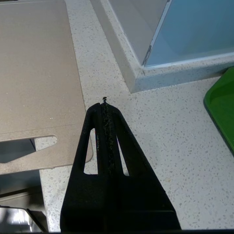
Q1. How far back from the lens is the cutting board at (3, 80) (m)?
A1. 0.330

Q2. Which sits in front relative to the camera, the surface at (208, 73) or the surface at (232, 16)?
A2. surface at (232, 16)

Q3. How far away does the surface at (89, 87) sit from the point where this was shot (m)?
A3. 0.351

Q4. Is the surface at (40, 117) nearer to the camera than the surface at (221, 86), or the other way round?
A4. surface at (40, 117)

Q5. What's the distance to the surface at (68, 17) from the camera position (m)?
A5. 0.433

Q6. the depth at the surface at (189, 94) (m)?
A6. 0.377

